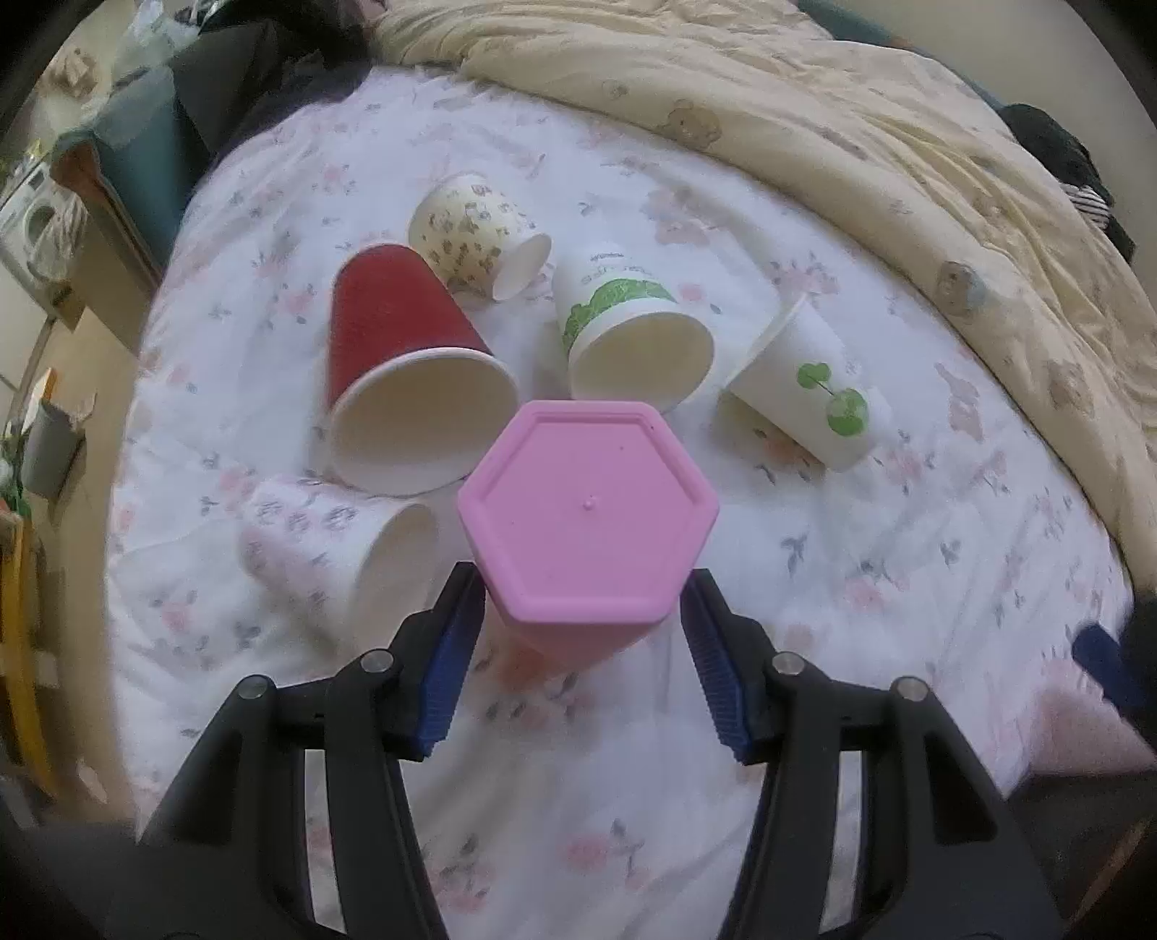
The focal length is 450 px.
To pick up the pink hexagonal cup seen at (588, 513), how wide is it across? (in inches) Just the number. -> 1.9
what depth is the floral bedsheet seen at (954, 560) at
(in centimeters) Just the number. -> 20.4
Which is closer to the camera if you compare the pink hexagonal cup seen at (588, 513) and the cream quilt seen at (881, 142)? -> pink hexagonal cup
